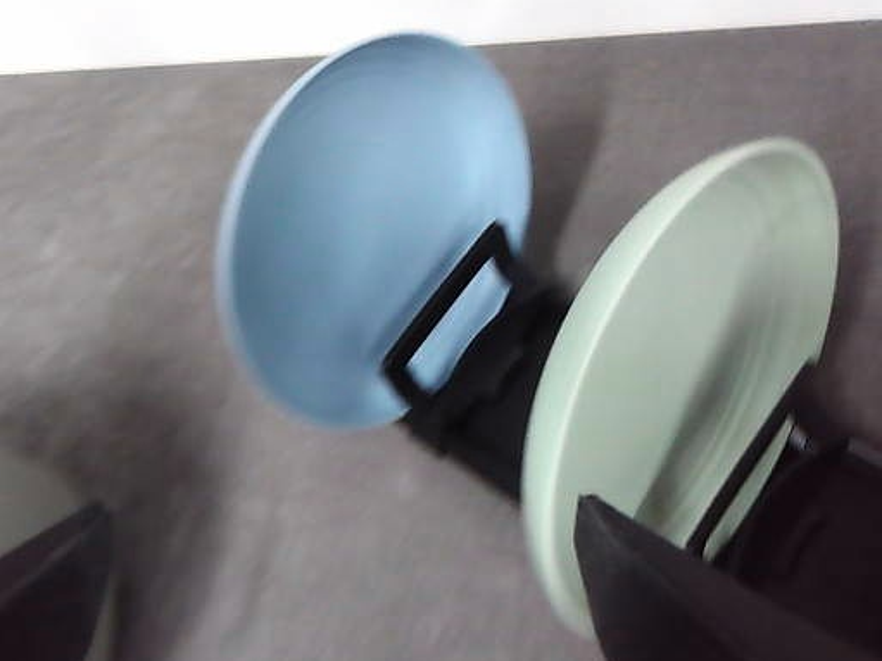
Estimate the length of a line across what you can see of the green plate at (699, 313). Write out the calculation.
Physical size ≈ 18.9 cm
Edges: (531, 554), (815, 157)
Apparent size = √((815 - 531)² + (554 - 157)²) = 488 px
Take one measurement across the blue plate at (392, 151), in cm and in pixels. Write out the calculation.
Physical size ≈ 19.3 cm
Edges: (255, 379), (479, 55)
Apparent size = √((479 - 255)² + (379 - 55)²) = 394 px
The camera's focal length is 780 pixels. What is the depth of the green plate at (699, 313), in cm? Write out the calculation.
Depth = focal length · physical size / apparent size = 780 · 18.9 / 488 = 30.2 cm
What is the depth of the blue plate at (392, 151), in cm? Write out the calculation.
Depth = focal length · physical size / apparent size = 780 · 19.3 / 394 = 38.2 cm
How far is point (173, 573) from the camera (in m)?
0.467
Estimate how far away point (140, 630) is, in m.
0.456
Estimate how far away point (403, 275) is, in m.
0.437
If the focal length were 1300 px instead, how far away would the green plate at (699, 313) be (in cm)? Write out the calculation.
Depth = focal length · physical size / apparent size = 1300 · 18.9 / 488 = 50.3 cm
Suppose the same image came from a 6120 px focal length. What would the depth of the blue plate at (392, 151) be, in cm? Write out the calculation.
Depth = focal length · physical size / apparent size = 6120 · 19.3 / 394 = 299.8 cm
